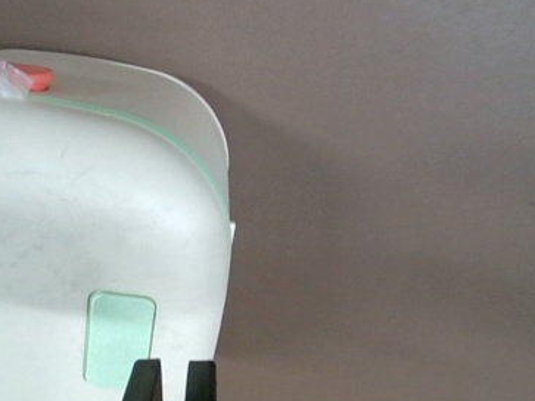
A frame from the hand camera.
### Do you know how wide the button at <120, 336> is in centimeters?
~2.5 cm

